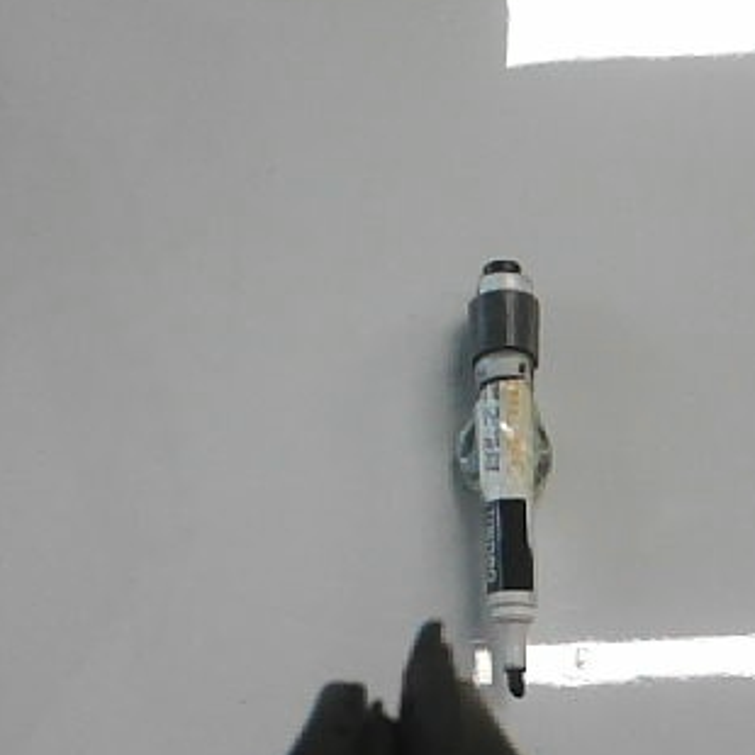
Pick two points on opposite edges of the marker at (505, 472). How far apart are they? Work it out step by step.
True size: about 12.4 cm
Endpoints: (505, 261), (505, 675)
Size in pixels = 675 - 261 = 414 px
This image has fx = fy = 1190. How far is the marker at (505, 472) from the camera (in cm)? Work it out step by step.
Distance = focal length * true size / size in pixels = 1190 * 12.4 / 414 = 35.6 cm
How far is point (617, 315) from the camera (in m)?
0.387
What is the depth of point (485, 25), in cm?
40.7
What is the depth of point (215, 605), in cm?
37.2
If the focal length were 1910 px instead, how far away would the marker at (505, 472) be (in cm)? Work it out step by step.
Distance = focal length * true size / size in pixels = 1910 * 12.4 / 414 = 57.2 cm
